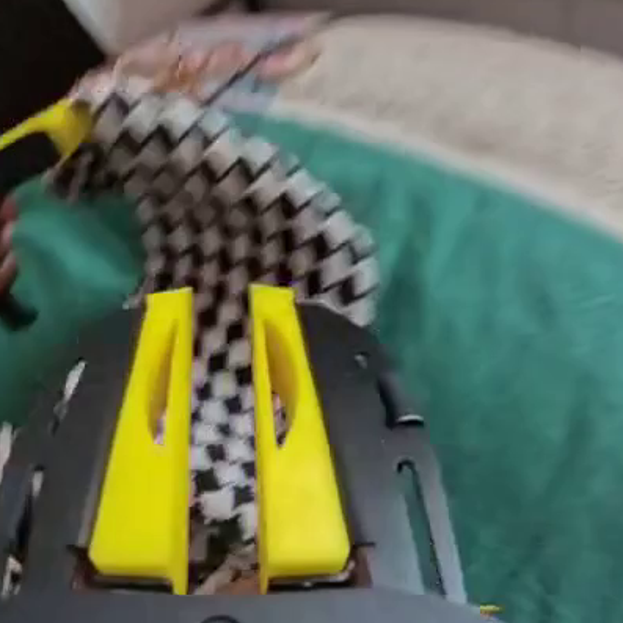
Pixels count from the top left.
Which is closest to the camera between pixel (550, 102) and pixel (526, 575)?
pixel (526, 575)
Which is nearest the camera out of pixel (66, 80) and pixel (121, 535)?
pixel (121, 535)
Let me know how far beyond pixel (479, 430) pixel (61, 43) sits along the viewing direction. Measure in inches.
23.3
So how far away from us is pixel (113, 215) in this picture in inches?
18.1
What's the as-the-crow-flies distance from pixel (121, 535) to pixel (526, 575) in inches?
8.0
